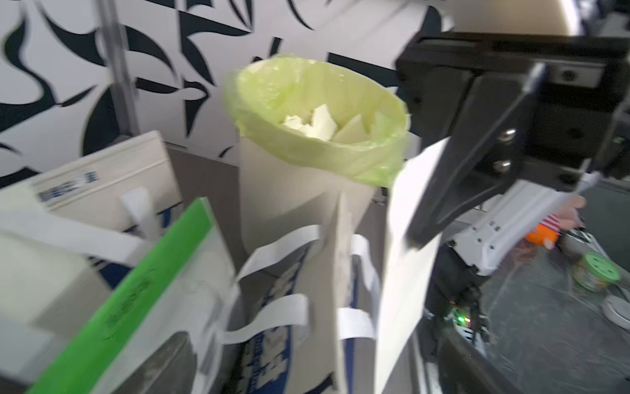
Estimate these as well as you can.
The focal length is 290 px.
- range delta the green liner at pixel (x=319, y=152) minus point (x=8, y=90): -4.8 in
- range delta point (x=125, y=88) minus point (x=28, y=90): 8.0 in
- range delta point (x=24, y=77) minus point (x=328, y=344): 10.1 in
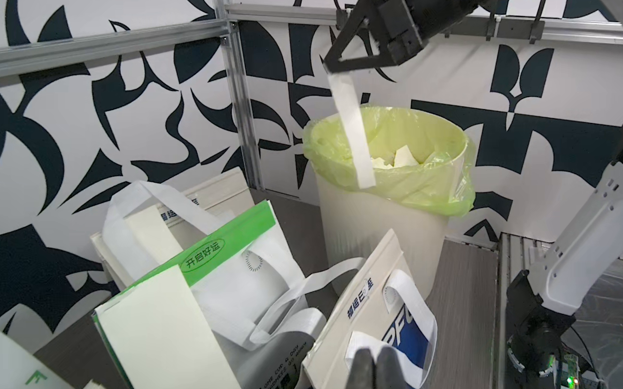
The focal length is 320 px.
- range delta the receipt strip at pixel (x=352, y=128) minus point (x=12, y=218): -8.6 in
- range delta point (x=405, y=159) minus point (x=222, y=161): -12.0 in
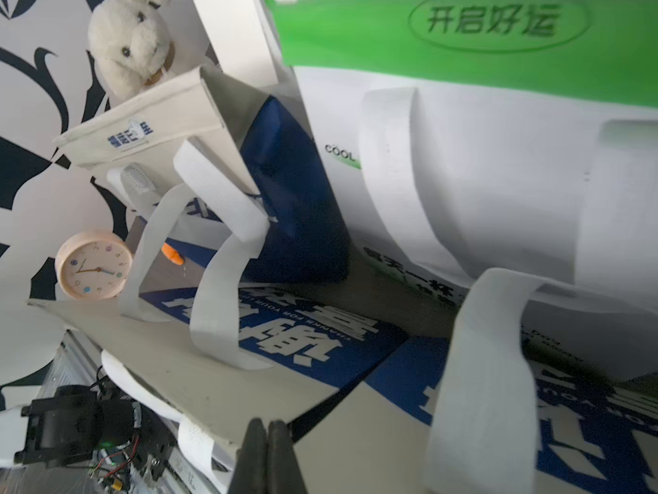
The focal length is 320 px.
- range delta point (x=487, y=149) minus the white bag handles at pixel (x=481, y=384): 0.8 in
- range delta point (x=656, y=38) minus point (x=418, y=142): -2.1 in
